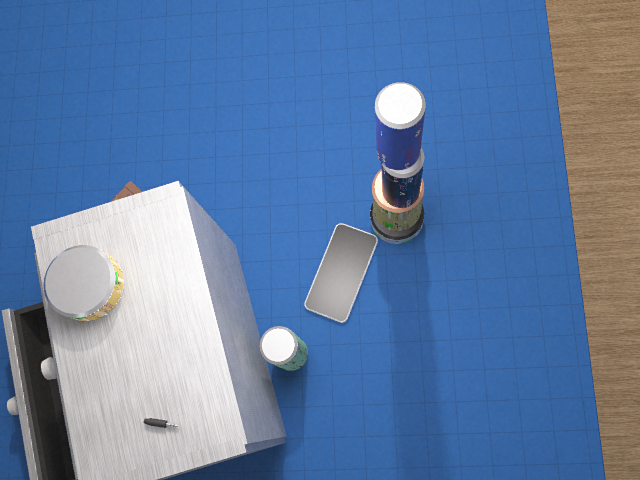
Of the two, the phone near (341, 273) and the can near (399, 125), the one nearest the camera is the can.
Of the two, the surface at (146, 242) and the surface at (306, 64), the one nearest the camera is the surface at (146, 242).
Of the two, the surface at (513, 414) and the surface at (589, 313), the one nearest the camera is the surface at (513, 414).
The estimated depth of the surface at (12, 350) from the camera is 40.7 inches.
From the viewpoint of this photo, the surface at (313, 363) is 42.4 inches away.
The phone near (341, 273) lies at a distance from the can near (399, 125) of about 16.5 inches.
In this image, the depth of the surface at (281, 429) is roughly 40.4 inches.
